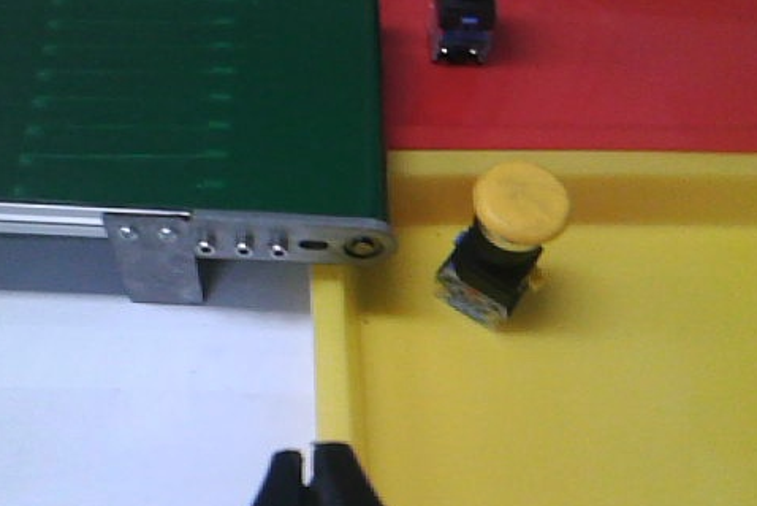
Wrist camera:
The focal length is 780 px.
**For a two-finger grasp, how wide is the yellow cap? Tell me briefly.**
Edge to edge, the yellow cap spans 0.036 m.

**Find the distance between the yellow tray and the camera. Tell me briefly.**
Measured from the camera, the yellow tray is 0.329 m away.

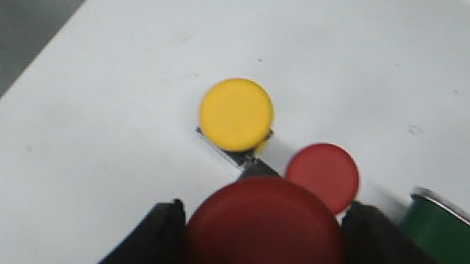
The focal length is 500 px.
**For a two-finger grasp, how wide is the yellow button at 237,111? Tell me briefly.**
Edge to edge, the yellow button at 237,111 spans 0.036 m.

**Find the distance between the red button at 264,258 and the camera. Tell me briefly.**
Measured from the camera, the red button at 264,258 is 0.106 m away.

